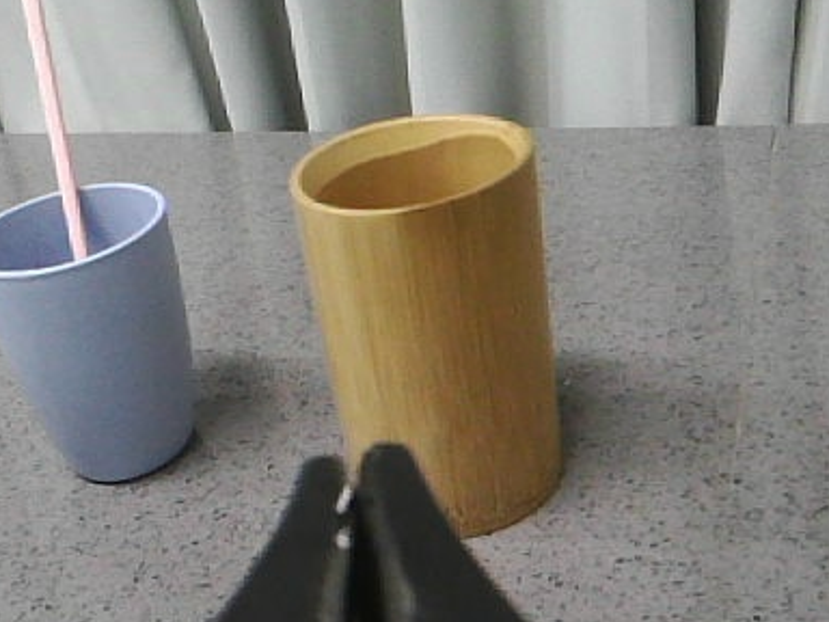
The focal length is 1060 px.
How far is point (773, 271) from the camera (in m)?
0.497
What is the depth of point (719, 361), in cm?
44.1
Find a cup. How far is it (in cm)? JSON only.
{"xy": [89, 331], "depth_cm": 38.5}
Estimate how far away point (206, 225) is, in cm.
65.0
